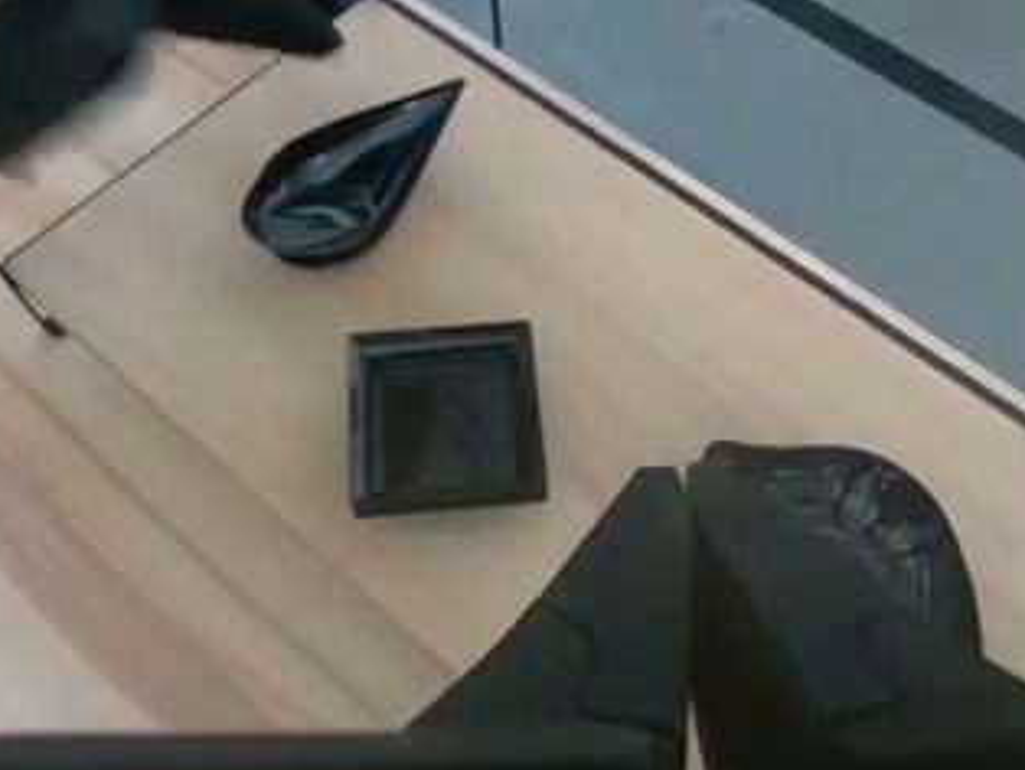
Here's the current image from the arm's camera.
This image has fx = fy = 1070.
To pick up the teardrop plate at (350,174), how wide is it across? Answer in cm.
Around 4.4cm.

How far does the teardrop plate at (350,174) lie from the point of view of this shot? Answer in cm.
Around 40.2cm.

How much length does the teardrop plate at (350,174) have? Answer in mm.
Around 94mm.

